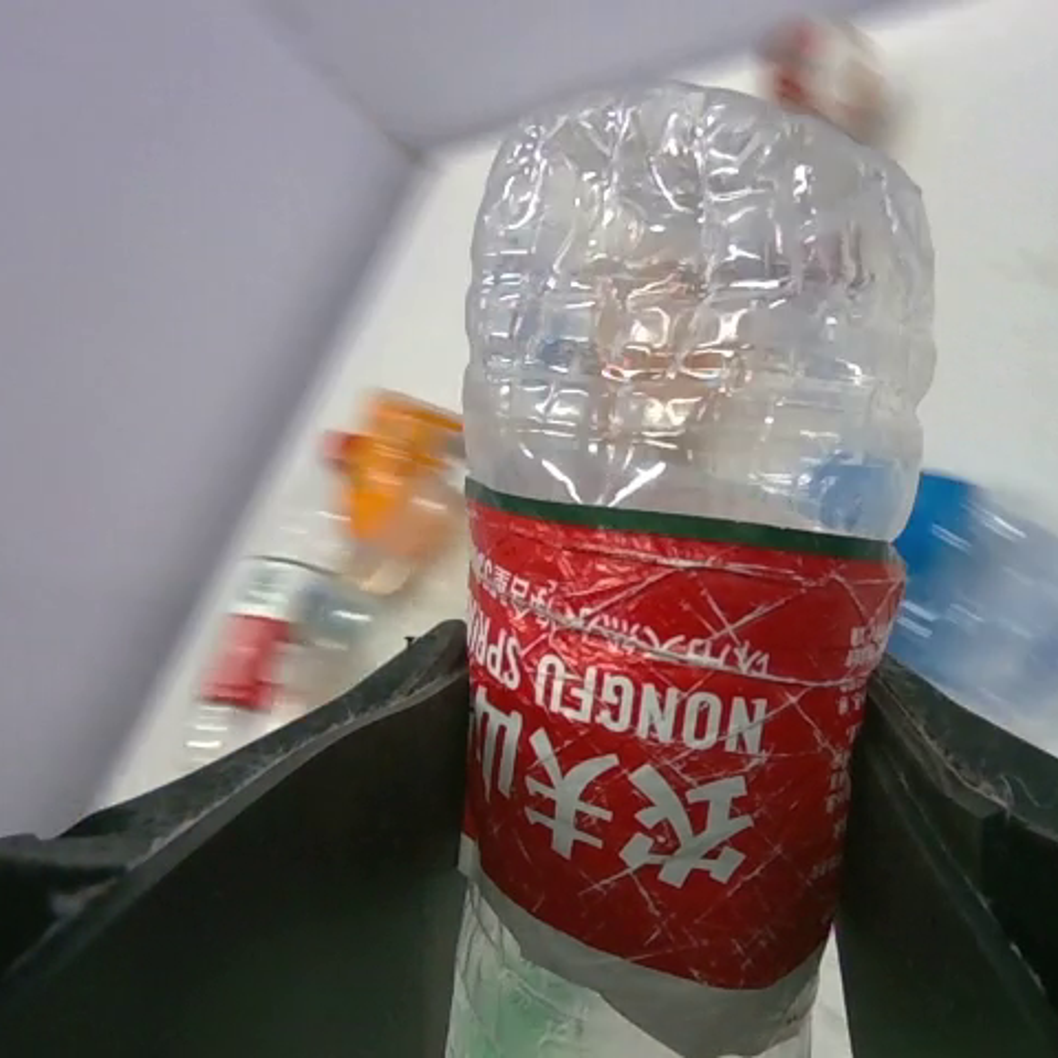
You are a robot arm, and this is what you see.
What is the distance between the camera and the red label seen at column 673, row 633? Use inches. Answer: 3.6 inches
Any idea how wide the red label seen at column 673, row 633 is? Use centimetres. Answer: 4.0 centimetres
